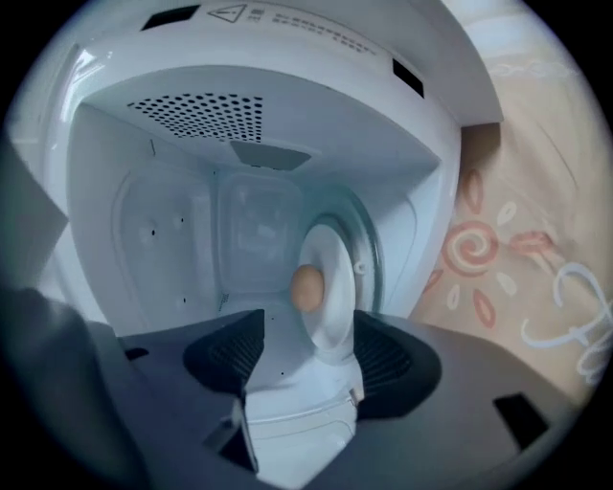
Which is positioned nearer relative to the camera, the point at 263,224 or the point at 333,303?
the point at 333,303

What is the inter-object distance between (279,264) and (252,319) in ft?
0.817

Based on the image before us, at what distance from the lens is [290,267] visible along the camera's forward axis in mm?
333

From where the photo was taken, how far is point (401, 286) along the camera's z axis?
0.098 metres

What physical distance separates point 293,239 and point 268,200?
9.7 cm

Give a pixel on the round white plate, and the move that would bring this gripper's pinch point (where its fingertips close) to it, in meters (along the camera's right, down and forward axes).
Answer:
(334, 278), offset (0.040, -0.012, 0.047)

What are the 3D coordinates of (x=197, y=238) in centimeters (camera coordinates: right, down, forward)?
(-17.8, -0.5, 21.0)

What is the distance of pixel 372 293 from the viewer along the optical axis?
126 millimetres

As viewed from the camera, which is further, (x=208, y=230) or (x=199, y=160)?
(x=208, y=230)

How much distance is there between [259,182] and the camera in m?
0.255

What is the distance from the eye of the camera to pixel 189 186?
169 millimetres

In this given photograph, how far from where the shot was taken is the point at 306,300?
6.51 inches

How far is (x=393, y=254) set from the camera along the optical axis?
0.107 m

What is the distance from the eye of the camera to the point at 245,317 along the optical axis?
0.241 feet

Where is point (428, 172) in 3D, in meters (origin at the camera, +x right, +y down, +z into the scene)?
(0.080, -0.045, 0.071)

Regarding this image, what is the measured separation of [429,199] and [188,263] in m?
0.290

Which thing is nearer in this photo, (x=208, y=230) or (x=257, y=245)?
(x=208, y=230)

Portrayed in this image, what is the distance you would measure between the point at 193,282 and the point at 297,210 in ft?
0.770
